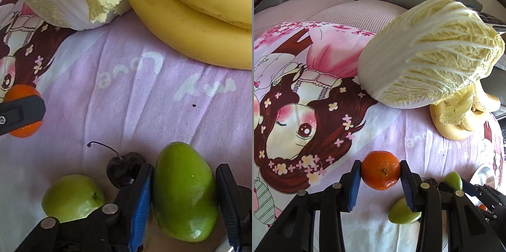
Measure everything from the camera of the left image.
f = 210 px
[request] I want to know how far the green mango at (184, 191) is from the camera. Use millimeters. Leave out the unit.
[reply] 93
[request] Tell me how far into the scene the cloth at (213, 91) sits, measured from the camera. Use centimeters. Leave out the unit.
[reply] 13.9
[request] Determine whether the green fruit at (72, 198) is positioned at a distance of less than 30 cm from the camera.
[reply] yes
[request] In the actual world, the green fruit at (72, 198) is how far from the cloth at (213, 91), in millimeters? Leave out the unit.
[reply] 124
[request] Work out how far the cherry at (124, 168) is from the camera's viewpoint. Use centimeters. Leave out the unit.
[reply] 13.5
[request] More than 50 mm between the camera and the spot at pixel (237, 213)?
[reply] yes
